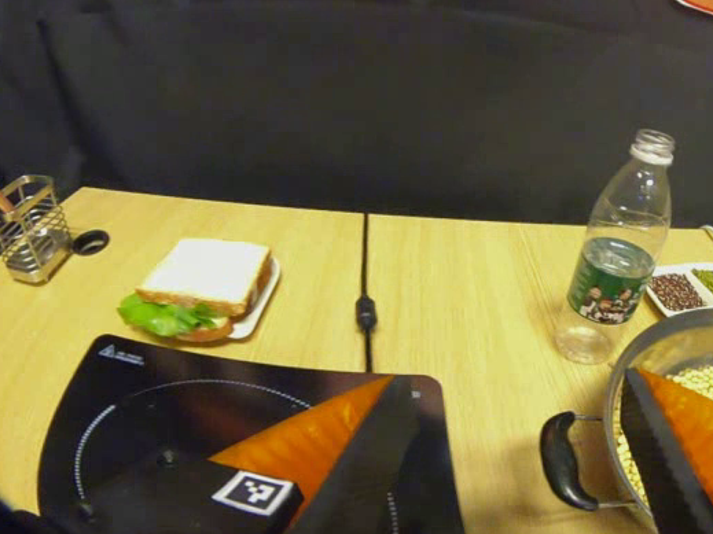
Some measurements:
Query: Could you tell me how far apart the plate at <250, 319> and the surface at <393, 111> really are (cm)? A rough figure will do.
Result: approx 32 cm
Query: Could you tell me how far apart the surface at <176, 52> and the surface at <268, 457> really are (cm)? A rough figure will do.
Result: approx 56 cm
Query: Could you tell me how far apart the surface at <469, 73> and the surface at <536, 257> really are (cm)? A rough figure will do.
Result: approx 25 cm
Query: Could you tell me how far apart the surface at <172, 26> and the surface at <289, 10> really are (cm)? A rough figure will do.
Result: approx 17 cm
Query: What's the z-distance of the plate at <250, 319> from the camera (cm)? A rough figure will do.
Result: Maybe 35 cm.
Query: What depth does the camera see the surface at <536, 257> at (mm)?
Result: Its depth is about 421 mm.
